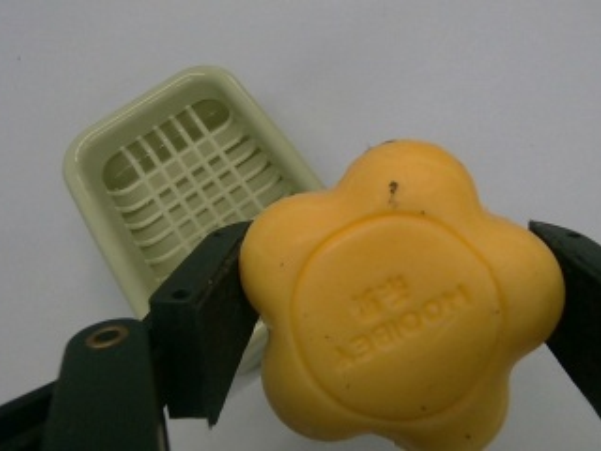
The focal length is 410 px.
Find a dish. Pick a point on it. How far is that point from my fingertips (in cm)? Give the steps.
Where the fingertips would meet: at (382, 252), depth ≈ 11.4 cm
Dish: at (175, 177), depth ≈ 18.5 cm
Forward = object depth − fingertip depth = 18.5 − 11.4 = 7.1 cm
Right of the fingertips ≈ -8.8 cm
Down from the fingertips ≈ -2.9 cm
Straight-line distance = √(forward² + right² + down²) = √(7.1² + (-8.8)² + (-2.9)²) = 11.7 cm
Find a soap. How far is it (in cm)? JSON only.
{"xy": [400, 301], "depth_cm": 6.6}
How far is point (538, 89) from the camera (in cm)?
20.7
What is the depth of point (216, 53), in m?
0.228
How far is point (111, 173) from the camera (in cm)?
18.5
